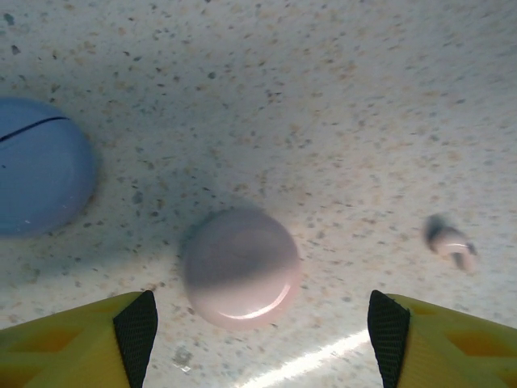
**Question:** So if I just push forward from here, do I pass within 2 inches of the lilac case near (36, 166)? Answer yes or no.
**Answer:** No

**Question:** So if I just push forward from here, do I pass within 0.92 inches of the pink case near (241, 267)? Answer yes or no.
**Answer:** Yes

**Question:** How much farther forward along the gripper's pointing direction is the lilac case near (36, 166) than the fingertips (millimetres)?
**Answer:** 30 millimetres

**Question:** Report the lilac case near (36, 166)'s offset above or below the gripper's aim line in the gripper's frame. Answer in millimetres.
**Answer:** Up 33 millimetres

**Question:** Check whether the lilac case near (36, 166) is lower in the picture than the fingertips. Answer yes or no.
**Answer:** No

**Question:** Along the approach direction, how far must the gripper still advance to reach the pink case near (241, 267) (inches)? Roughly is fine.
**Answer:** 1 inch

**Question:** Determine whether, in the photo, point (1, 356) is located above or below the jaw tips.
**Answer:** Below

